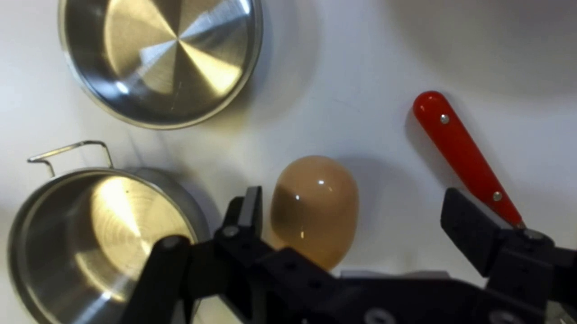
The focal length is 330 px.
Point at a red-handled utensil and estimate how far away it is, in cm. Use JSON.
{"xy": [469, 157], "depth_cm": 17.0}
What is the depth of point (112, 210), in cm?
20.6
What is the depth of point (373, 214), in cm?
20.0
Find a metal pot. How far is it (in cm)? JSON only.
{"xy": [103, 242], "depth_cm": 21.0}
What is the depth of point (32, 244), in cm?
18.1
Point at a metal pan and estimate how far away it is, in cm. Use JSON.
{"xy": [162, 58], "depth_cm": 18.8}
